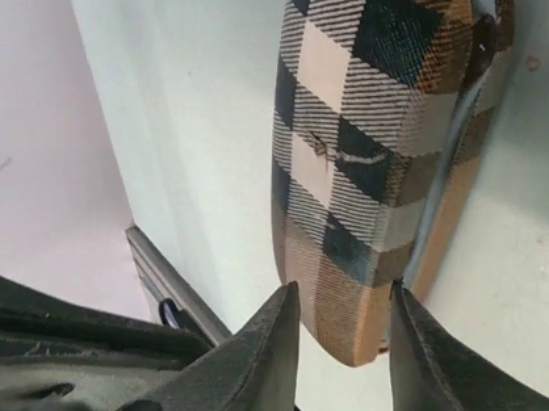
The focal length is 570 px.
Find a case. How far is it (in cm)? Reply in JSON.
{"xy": [380, 128], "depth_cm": 13.4}
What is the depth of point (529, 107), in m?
0.14
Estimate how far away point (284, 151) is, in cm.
17.3
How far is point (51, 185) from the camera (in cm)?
67.9
